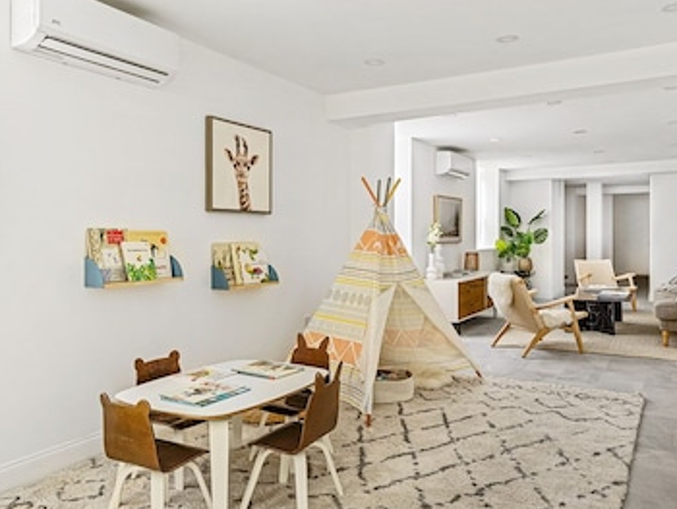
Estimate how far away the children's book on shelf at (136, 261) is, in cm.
330.7
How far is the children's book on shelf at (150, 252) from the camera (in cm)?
346.4
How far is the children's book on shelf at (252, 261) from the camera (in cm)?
412.9
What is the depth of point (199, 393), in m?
2.568
